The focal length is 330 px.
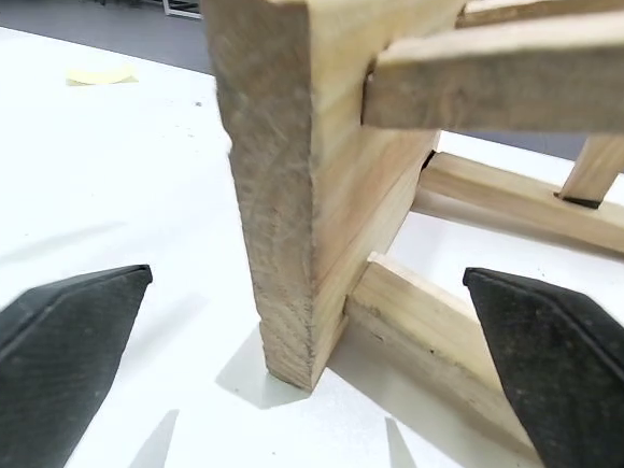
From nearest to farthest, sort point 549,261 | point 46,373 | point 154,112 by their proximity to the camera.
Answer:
1. point 46,373
2. point 549,261
3. point 154,112

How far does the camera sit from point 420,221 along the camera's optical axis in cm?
25.6

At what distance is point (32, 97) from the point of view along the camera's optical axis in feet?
1.25

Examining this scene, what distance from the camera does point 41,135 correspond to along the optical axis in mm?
311

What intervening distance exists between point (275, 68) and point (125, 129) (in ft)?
1.11

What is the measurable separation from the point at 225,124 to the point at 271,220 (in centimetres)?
2.5

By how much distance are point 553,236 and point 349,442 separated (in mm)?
233

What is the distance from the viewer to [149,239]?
211mm

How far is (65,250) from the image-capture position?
0.20m

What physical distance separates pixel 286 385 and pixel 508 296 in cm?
10.1

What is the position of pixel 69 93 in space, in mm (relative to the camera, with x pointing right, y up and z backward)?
(-294, 170, -404)

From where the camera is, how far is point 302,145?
2.70 inches

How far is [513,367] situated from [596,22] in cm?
7.8

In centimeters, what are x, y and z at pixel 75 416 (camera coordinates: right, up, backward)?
(-5.0, -3.9, -6.6)

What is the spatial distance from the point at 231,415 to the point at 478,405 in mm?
102

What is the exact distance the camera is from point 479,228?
25.5cm

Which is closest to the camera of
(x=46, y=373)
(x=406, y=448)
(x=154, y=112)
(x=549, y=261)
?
(x=46, y=373)

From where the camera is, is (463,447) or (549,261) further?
(549,261)

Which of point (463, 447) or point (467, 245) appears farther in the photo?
point (467, 245)

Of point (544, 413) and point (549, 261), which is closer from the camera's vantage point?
point (544, 413)

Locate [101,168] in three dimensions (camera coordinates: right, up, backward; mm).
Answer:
(-176, 54, -276)

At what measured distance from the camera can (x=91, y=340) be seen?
0.236ft

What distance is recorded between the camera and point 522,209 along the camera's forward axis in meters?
0.24
